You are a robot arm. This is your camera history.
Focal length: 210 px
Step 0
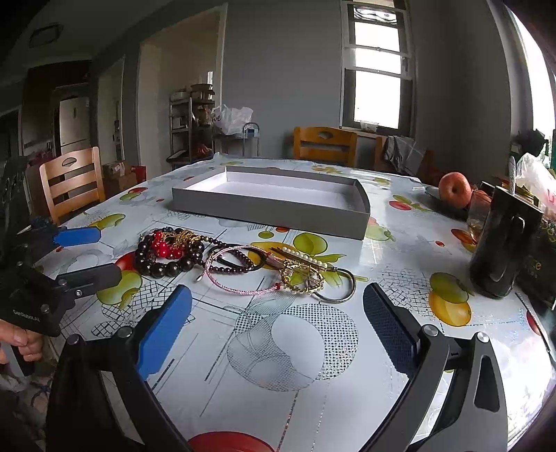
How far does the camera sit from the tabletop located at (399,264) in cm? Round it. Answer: 21 cm
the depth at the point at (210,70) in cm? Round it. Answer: 260 cm
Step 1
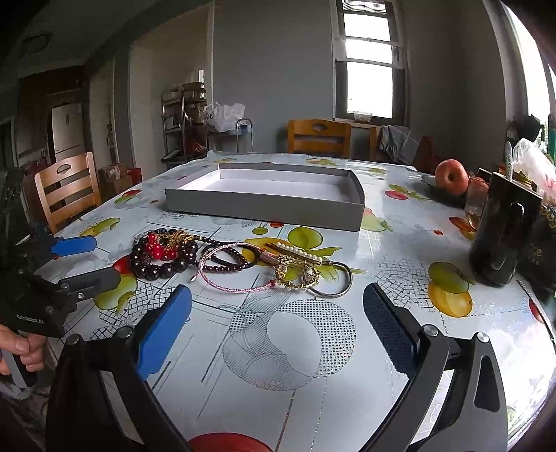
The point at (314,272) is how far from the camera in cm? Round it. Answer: 19 cm
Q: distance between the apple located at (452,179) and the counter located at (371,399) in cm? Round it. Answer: 47 cm
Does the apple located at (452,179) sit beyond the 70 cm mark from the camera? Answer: No
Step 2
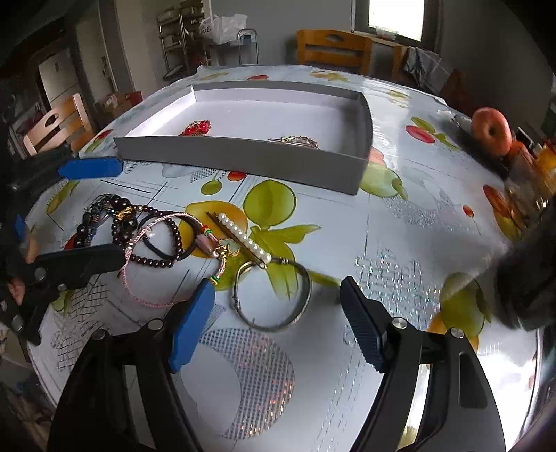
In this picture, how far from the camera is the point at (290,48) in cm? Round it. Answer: 97 cm
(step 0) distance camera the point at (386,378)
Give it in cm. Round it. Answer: 10 cm
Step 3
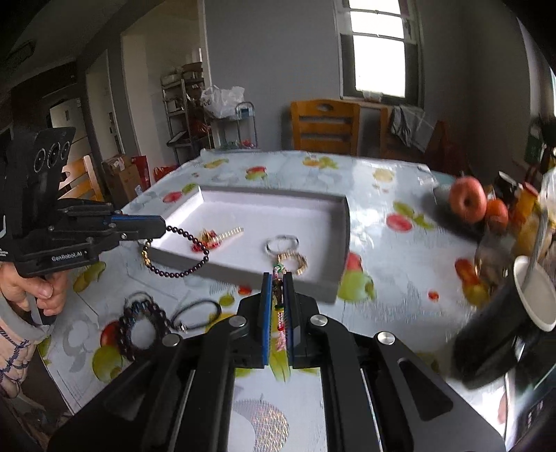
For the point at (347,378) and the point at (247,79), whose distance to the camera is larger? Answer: The point at (247,79)
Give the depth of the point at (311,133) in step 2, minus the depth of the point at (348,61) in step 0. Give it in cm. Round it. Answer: -90 cm
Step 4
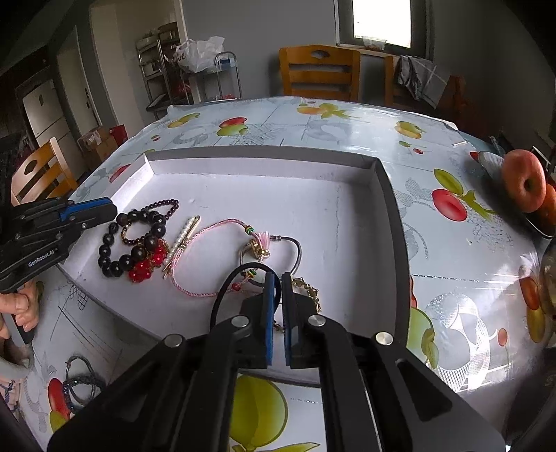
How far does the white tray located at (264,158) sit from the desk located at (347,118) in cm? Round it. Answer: 24 cm
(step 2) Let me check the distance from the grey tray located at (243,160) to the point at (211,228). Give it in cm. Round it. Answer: 7 cm
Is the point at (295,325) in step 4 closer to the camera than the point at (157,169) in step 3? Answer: Yes
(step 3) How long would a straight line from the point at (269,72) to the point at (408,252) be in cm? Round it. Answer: 138 cm
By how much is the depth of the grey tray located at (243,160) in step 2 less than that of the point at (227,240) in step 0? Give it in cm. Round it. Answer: 7 cm
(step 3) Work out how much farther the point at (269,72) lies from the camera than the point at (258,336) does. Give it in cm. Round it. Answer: 106 cm
